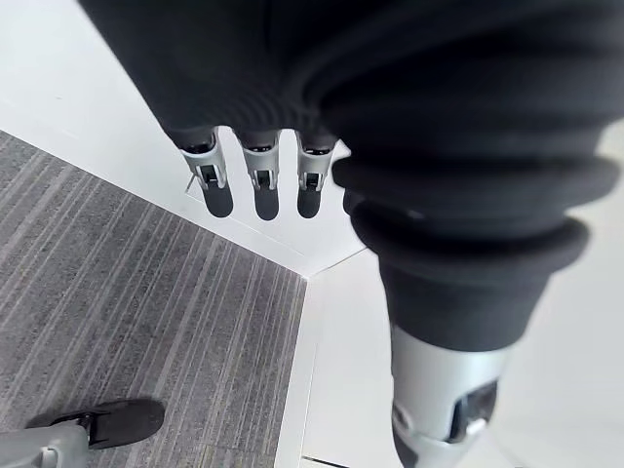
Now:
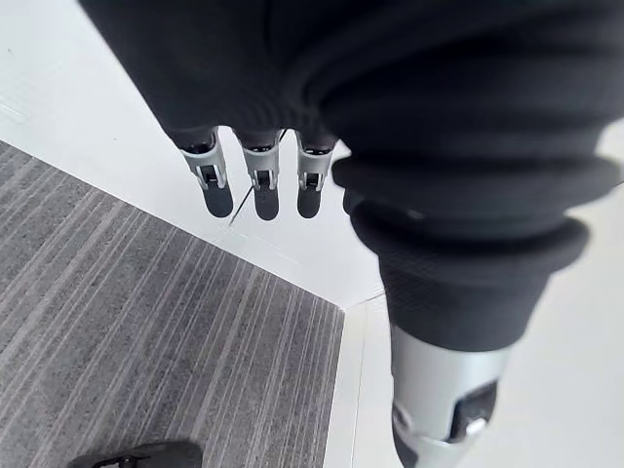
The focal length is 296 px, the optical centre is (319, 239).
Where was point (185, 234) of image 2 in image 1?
[141, 201]
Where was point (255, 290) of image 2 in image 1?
[217, 258]
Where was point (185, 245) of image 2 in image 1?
[141, 212]
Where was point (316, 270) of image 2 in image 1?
[277, 238]
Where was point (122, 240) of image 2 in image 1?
[73, 206]
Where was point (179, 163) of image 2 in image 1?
[127, 124]
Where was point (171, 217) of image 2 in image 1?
[125, 183]
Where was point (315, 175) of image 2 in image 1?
on the gripper
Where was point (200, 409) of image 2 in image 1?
[161, 370]
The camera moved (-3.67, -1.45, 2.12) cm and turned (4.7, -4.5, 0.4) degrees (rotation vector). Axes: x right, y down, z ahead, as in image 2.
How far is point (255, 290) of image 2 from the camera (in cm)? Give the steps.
Same point in image 1: (217, 258)
Lens distortion: small
Corrected for the turn = (217, 258) rotated by (-4.7, 4.5, -0.4) degrees = (242, 282)
Disparity in x = 242 - 255 = -13 px
Pixels from centre = 242 - 319 = -77 px
Depth = (focal length · move right - pixels from centre · move ahead) / disparity = (296 · (-3.67) - (-77) · 2.12) / (-13) = (-1086.32 - (-163.24)) / (-13) = -923.08 / (-13) = 71.0 cm
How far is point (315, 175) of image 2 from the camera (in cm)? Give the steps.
Same point in image 1: it moves with the camera, so can't triangulate
Depth by eye ≈ 16.6 cm
